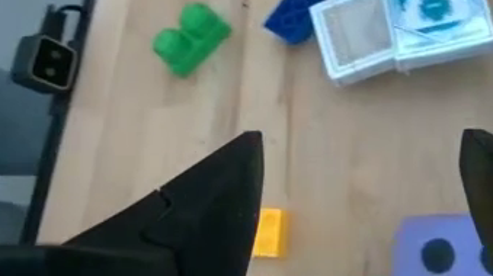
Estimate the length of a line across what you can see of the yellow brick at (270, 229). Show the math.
Actual span ≈ 3.2 cm
Edge pixels: (269, 255), (272, 208)
Apparent span = √((272 - 269)² + (255 - 208)²) = 47 px
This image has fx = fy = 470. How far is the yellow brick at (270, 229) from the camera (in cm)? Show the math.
Depth = focal length × actual span / apparent span = 470 × 3.2 / 47 = 32.0 cm
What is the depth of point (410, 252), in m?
0.240
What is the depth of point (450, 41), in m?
0.300
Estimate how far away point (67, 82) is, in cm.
45.0
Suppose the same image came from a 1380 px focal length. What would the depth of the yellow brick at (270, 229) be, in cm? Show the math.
Depth = focal length × actual span / apparent span = 1380 × 3.2 / 47 = 94.0 cm
